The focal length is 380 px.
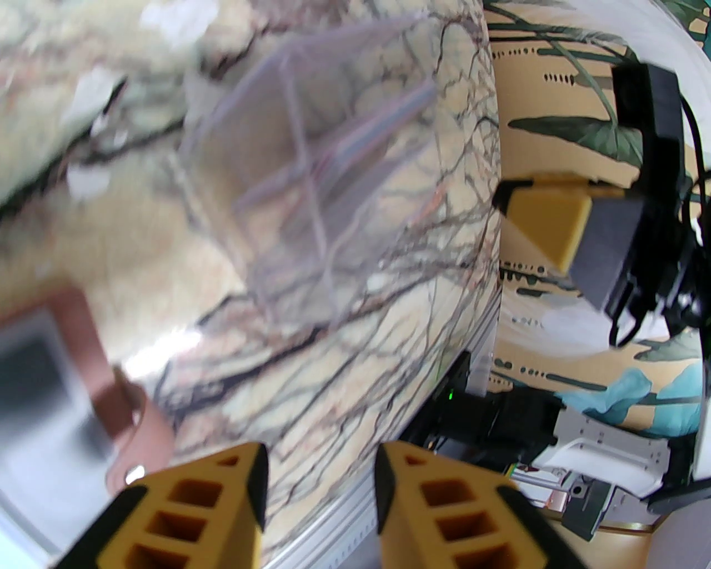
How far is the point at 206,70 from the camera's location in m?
0.125

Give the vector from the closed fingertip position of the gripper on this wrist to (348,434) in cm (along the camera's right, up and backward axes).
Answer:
(2.4, -7.4, -16.5)

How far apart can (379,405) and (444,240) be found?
164 mm

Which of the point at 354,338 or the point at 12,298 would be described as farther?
the point at 354,338

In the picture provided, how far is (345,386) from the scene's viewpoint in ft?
0.793

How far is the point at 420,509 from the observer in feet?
0.187

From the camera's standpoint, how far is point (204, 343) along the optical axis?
5.84 inches

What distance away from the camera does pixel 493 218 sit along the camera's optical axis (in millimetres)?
495

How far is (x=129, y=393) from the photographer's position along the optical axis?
0.113 metres

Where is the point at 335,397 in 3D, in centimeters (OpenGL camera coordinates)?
(0.8, -8.1, -23.3)

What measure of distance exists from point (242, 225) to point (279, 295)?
0.137 ft

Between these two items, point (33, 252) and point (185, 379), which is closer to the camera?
point (33, 252)

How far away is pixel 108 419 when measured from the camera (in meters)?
0.105

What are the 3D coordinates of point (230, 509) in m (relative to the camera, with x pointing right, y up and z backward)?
(-0.018, -0.045, -0.058)

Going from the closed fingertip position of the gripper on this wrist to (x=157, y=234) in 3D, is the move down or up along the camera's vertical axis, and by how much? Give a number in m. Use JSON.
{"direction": "up", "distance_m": 0.060}

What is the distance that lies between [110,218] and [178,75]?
0.058m

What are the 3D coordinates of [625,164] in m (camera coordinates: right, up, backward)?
(0.486, 0.173, -0.413)

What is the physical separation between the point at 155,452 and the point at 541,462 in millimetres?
388

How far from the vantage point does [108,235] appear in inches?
4.30

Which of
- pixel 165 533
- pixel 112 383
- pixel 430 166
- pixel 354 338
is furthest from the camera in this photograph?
pixel 430 166

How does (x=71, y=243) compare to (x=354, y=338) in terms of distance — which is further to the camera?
(x=354, y=338)

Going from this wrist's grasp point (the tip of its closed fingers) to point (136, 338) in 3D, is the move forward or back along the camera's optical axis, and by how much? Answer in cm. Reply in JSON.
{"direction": "forward", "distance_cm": 3.1}

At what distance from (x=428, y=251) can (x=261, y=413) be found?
20.3cm

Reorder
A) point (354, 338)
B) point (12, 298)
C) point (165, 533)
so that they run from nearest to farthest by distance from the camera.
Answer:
point (165, 533)
point (12, 298)
point (354, 338)

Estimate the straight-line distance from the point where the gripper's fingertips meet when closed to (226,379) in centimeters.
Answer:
7.9

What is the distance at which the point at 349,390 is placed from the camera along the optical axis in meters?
0.247

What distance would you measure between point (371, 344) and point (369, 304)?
0.032 meters
